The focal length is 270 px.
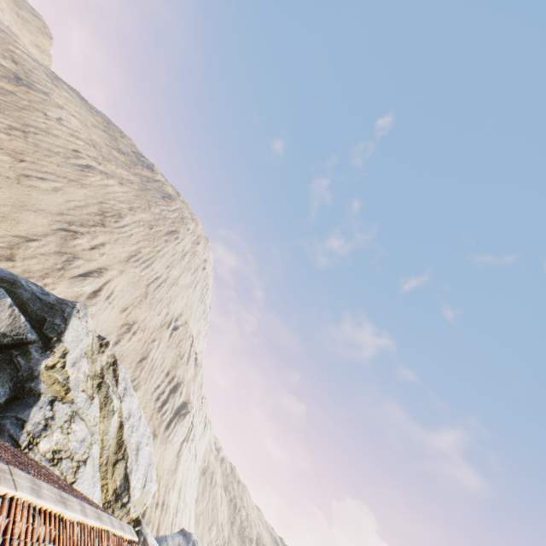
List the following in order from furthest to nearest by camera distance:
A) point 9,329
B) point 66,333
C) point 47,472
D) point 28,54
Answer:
point 28,54 → point 66,333 → point 9,329 → point 47,472

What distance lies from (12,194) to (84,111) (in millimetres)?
43461

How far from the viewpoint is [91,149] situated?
4747 centimetres

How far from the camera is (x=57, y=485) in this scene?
20.9 ft

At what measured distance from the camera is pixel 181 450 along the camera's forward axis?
129ft

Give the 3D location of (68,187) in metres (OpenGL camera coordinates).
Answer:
(-27.51, 11.54, -36.75)

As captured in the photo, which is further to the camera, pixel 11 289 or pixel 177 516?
pixel 177 516

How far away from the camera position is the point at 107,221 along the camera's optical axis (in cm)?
4172

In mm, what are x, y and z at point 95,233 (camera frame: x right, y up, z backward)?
(-24535, 5472, -37656)

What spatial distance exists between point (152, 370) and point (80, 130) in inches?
1682

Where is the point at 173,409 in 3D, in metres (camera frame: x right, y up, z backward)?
(-14.66, -20.20, -40.28)

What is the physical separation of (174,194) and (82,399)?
73.5 meters

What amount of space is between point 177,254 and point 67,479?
5327 cm

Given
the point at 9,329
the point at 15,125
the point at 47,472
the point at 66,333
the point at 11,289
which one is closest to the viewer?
the point at 47,472

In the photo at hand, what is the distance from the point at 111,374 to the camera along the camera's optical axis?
53.5 feet

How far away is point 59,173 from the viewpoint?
3606 cm

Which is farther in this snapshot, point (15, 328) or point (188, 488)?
point (188, 488)

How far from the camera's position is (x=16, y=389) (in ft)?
37.3

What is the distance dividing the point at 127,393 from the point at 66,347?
507 centimetres

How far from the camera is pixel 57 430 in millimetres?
11266

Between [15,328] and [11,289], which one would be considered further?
[11,289]

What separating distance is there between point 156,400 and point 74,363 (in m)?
28.7

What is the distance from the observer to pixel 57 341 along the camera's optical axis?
43.8ft
